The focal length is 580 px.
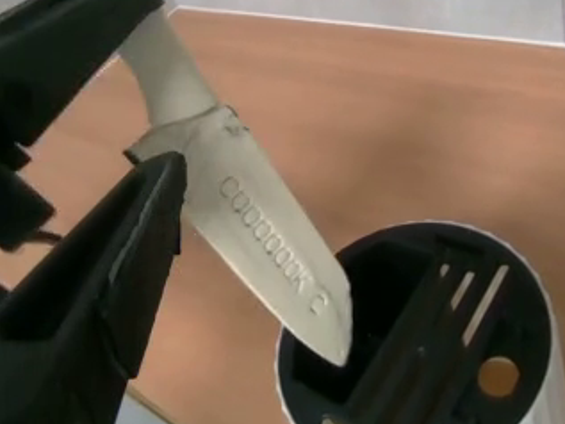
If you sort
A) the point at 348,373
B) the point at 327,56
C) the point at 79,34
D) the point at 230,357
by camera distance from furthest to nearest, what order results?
the point at 327,56, the point at 230,357, the point at 348,373, the point at 79,34

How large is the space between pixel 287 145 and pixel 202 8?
1.564 ft

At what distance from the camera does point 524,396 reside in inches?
10.20

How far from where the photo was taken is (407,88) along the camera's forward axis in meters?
0.770

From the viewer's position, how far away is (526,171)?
0.610 m

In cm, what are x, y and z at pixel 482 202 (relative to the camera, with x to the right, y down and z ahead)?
(21.7, -1.1, 61.1)

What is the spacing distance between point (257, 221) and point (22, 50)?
12.0cm

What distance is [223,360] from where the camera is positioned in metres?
0.608

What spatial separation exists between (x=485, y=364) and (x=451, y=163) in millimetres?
426

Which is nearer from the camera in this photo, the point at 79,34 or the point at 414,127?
the point at 79,34

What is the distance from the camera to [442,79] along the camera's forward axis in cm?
74.7

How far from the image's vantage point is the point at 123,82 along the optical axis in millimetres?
1078

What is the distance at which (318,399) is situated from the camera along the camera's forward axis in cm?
30.4

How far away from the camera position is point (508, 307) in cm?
28.4

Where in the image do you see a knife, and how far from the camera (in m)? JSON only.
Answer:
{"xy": [243, 220], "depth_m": 0.274}

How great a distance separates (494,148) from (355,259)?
0.392 m

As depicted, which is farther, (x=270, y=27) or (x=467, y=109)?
(x=270, y=27)

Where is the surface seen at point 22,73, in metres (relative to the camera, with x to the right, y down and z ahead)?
(-0.086, -0.047, 0.207)
